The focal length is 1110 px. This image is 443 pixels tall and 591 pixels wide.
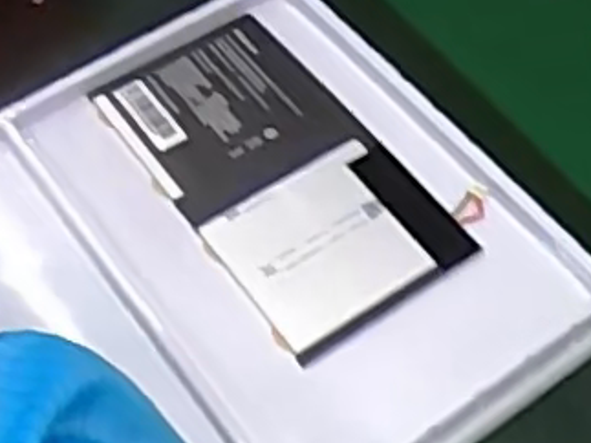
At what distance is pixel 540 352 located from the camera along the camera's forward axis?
1.407 ft

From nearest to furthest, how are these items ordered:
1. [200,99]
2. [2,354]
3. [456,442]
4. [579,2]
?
1. [2,354]
2. [456,442]
3. [200,99]
4. [579,2]

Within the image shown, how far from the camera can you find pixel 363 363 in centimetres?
43.3

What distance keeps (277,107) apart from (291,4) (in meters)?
0.066

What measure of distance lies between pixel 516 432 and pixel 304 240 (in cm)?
11.6

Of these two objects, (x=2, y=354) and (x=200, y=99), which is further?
(x=200, y=99)

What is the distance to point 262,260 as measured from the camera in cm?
46.4

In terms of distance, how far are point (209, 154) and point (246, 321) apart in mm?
88

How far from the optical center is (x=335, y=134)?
0.499 metres

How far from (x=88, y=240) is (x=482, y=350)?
17.1 centimetres

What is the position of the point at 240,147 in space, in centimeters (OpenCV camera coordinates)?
(-2.5, -3.4, 50.1)

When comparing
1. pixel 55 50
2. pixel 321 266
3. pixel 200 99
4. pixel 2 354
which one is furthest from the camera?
pixel 55 50

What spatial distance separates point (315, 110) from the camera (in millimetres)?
509

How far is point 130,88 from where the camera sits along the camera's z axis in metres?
0.517

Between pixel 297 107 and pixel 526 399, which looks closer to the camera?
pixel 526 399

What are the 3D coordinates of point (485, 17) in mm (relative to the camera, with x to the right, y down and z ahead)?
(117, -125, 675)

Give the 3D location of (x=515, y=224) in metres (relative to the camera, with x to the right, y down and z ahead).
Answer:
(0.093, 0.001, 0.469)

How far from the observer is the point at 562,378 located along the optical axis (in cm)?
44.2

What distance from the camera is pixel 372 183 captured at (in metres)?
0.487

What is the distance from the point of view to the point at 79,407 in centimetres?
31.9

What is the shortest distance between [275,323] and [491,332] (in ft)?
0.282

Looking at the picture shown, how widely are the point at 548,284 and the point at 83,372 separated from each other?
20.2 centimetres
